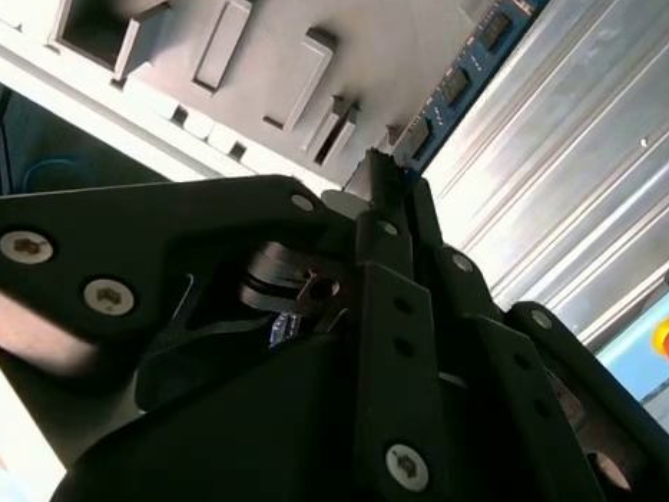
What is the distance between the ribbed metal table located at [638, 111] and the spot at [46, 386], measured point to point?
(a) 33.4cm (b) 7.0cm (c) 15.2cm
a
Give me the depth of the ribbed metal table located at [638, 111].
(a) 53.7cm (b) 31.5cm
b
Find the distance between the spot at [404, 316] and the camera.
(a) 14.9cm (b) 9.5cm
b
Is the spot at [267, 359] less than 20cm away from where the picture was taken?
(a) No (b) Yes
b
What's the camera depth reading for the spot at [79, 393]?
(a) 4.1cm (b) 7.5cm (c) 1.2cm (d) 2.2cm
b
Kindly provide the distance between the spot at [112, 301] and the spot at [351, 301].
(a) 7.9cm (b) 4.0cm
b
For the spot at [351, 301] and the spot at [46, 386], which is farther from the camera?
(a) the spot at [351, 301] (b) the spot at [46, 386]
a
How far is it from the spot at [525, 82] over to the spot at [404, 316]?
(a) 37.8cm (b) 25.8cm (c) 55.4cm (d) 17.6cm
b
